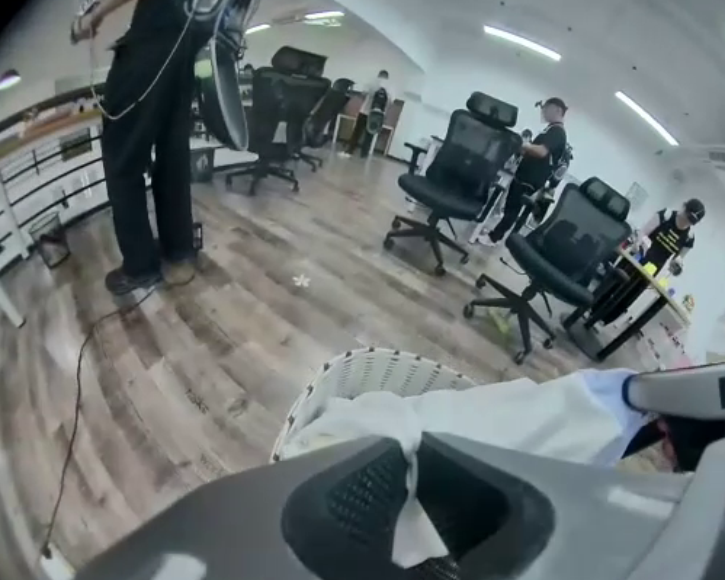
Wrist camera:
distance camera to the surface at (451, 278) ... 133.1 centimeters
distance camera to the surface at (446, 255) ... 156.8 centimeters
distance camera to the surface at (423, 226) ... 149.7 centimeters
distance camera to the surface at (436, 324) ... 97.2 centimeters
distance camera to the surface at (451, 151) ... 131.9 centimeters
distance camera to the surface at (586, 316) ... 139.3 centimeters
